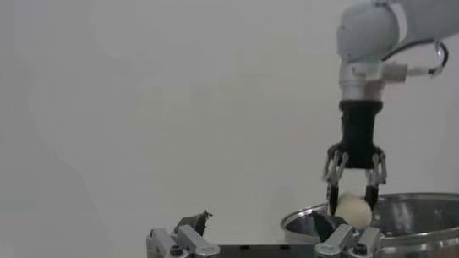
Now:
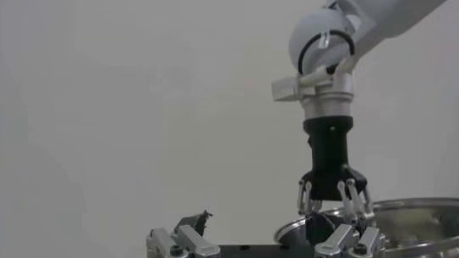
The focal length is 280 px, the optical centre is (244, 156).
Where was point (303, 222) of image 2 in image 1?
[308, 211]
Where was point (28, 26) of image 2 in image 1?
[45, 11]
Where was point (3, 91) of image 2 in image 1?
[21, 75]
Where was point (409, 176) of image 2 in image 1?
[414, 171]
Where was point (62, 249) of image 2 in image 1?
[74, 229]
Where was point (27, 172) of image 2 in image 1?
[42, 154]
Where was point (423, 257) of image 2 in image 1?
[423, 246]
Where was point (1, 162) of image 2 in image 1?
[18, 144]
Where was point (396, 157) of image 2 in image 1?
[402, 152]
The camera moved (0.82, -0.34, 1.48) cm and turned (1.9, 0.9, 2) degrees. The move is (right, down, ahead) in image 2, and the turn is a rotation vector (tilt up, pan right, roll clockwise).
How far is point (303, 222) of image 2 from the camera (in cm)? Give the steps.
Match in image 1: (308, 211)
Lens distortion: small
Without the rotation = (308, 211) rotated by (-1.9, -0.9, -2) degrees = (306, 218)
Disparity in y = 218 − 222 = -4 px, too small to triangulate
Depth by eye ≈ 50.2 cm
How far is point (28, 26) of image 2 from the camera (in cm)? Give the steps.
Match in image 1: (45, 11)
Lens distortion: small
Without the rotation = (45, 11) rotated by (-1.9, -0.9, -2) degrees = (37, 28)
Disparity in x = 37 − 28 = 9 px, too small to triangulate
Depth by eye ≈ 64.2 cm
